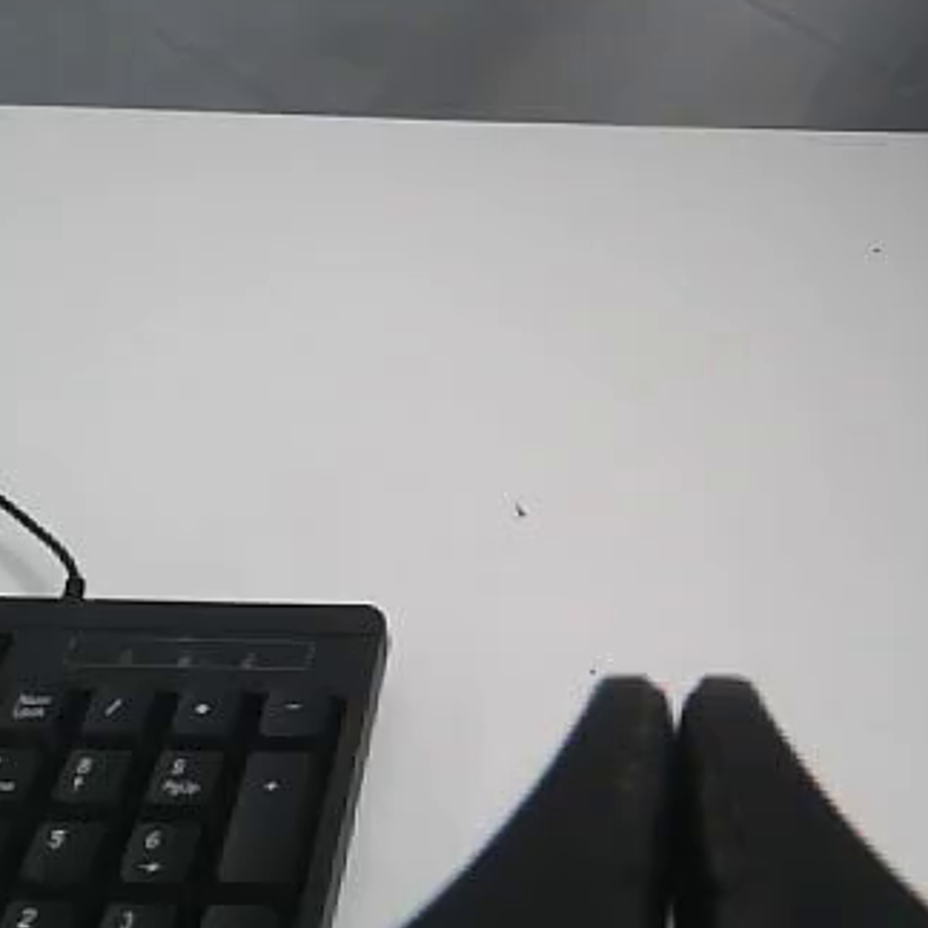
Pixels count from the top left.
Query: how far till the fingertips are even with the keyboard at (32, 832)
Tell me briefly.
Result: Roughly 15.0 cm ahead of the tips.
Query: Is the keyboard at (32, 832) left or right of the robot hand? Tell me briefly.
Result: My answer: left.
